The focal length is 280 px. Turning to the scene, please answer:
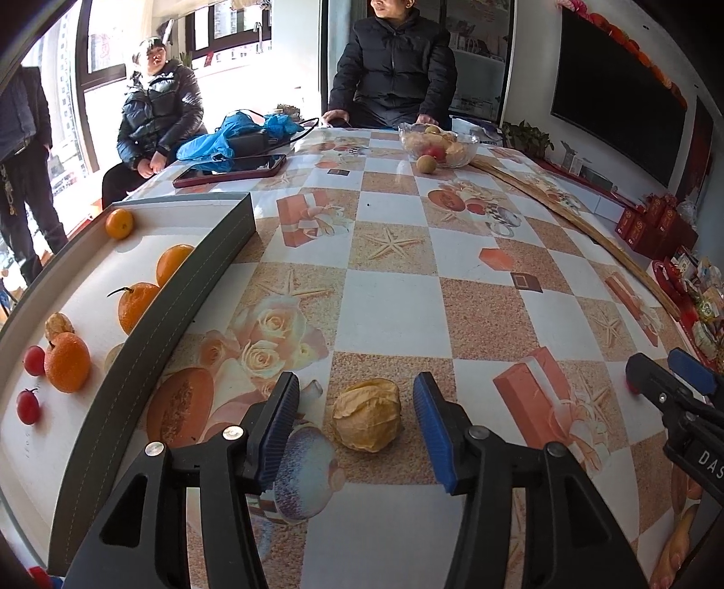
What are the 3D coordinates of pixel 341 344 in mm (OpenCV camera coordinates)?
(-7, 18, 146)

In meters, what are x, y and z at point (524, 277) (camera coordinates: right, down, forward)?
(0.134, -0.025, 0.190)

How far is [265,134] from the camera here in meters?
0.37

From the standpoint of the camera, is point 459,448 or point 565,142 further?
point 565,142

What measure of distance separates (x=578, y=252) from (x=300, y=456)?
1.050ft

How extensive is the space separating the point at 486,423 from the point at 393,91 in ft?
4.10

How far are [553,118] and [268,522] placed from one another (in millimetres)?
2544

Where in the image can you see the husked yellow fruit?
(368, 416)

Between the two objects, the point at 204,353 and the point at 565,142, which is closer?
the point at 204,353

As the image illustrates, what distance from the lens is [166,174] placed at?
346 millimetres

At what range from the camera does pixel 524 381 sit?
130 mm

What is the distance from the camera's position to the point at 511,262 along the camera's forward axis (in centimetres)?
20.2

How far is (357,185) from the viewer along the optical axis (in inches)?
11.24

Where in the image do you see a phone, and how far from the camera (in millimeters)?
[230,169], 322 millimeters

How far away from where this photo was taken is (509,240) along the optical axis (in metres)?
0.22

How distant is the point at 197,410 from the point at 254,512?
56 mm

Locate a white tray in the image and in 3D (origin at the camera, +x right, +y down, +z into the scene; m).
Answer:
(136, 236), at (-0.231, -0.077, 0.219)

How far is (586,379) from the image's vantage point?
12.8cm

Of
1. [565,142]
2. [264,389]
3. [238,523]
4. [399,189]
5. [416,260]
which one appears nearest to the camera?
[238,523]

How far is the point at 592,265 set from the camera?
0.21m
